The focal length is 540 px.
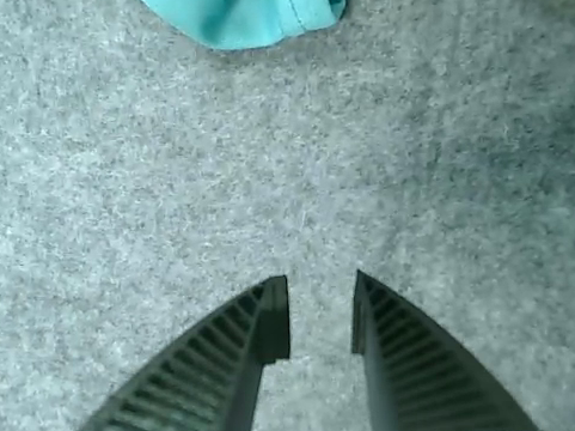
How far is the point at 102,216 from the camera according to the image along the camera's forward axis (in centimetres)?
21.1

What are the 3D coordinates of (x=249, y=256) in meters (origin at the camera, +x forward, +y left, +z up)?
(0.196, 0.014, -0.015)

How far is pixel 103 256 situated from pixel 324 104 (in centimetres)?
10.5

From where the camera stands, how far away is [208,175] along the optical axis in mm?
194

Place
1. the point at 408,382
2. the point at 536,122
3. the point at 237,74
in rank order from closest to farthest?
the point at 408,382 < the point at 536,122 < the point at 237,74

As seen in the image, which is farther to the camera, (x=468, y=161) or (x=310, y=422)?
(x=310, y=422)

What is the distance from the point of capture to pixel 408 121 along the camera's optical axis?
6.69 inches

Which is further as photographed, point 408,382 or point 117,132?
point 117,132

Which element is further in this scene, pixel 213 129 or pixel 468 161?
pixel 213 129

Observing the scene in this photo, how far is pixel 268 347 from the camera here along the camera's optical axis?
120 millimetres

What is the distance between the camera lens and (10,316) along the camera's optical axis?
0.233 meters

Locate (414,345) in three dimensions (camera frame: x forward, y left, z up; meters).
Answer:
(0.104, -0.025, -0.025)

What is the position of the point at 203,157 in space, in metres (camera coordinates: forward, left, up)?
(0.194, 0.030, 0.021)

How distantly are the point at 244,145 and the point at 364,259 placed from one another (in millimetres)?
57

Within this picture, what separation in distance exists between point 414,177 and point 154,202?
3.75 inches

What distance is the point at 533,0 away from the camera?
0.153 meters

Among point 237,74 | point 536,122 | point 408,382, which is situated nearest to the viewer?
point 408,382

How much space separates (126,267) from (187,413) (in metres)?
0.131

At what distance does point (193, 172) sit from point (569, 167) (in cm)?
12.5

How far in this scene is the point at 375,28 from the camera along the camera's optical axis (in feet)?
0.549

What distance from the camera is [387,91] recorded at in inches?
6.69

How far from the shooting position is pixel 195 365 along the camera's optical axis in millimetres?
102

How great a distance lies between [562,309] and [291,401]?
99mm
